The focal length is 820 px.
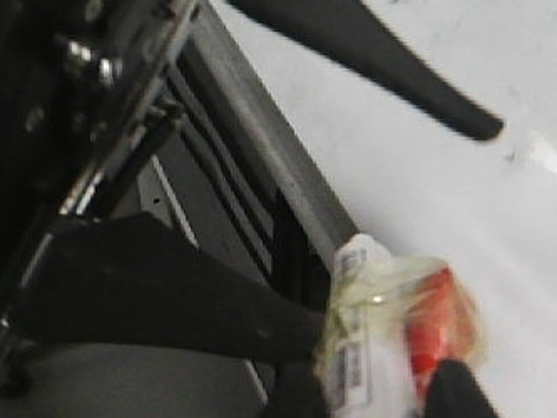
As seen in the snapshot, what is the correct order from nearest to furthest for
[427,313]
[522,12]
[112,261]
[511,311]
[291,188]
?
[427,313] < [112,261] < [511,311] < [522,12] < [291,188]

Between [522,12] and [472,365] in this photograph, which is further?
[522,12]

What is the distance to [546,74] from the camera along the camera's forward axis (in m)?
0.291

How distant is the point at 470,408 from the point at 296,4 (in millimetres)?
101

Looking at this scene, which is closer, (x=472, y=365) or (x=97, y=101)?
(x=97, y=101)

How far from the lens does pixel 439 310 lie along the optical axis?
15.5 cm

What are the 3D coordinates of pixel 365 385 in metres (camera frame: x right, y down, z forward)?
(0.012, 0.024, 0.113)

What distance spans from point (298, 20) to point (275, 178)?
8.47 inches

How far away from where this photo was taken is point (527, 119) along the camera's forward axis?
11.51 inches

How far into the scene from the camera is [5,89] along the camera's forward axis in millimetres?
157

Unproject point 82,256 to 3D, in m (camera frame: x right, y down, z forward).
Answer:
(-0.040, 0.010, 0.176)

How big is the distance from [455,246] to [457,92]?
147mm

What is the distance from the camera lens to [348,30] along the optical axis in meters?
0.165

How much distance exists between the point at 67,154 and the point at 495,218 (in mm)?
168

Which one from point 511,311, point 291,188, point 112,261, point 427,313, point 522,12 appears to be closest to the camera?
point 427,313

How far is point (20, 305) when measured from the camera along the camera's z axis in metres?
0.183

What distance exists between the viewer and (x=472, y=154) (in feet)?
1.004

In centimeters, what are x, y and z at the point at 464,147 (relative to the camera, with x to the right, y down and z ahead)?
(7.1, -2.4, 31.0)

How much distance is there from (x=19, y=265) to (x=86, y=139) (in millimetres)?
32

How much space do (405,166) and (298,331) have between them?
0.161m

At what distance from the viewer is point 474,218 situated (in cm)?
29.8

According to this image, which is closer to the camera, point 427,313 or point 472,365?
point 427,313

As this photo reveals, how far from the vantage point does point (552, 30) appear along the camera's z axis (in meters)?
0.294
